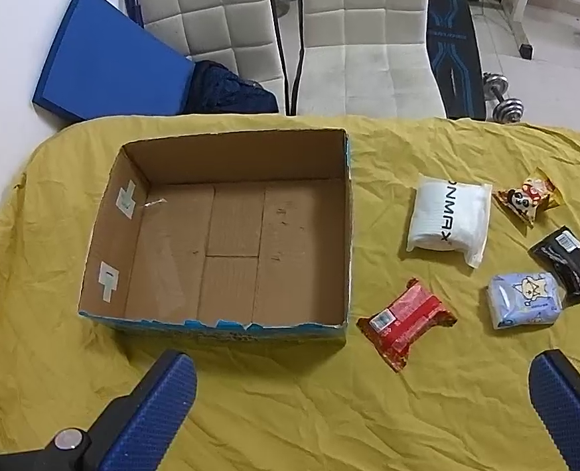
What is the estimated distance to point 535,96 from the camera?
155.9 centimetres

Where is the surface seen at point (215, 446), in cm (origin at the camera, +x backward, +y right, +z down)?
(-46.3, -10.2, 26.2)

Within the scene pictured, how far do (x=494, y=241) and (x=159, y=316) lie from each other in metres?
0.485

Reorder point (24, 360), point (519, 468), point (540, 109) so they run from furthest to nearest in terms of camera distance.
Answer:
point (540, 109), point (24, 360), point (519, 468)

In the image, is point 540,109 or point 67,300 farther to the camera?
point 540,109

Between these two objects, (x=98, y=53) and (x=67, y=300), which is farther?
(x=98, y=53)

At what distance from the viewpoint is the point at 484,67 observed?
1.659m

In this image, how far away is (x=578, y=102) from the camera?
4.998ft

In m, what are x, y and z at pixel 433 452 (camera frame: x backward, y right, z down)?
(-0.425, 0.163, 0.264)

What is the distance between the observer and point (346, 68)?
115.4 cm

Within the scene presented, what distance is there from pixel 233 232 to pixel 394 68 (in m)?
0.829

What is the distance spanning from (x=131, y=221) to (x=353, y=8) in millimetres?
925

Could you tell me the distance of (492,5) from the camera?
1863mm

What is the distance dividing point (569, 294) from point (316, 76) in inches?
36.58

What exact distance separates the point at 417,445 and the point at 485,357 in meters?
0.143

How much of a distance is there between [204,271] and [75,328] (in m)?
0.216

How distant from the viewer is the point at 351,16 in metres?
1.113

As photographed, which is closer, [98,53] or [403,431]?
[403,431]

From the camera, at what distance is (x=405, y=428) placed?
442 millimetres

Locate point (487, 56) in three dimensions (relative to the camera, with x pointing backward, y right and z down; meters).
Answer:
(-1.692, 0.930, -0.876)

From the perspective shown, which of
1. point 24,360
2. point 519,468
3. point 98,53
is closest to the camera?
point 519,468

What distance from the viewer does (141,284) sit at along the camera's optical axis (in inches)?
22.64

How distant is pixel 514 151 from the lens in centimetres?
59.6
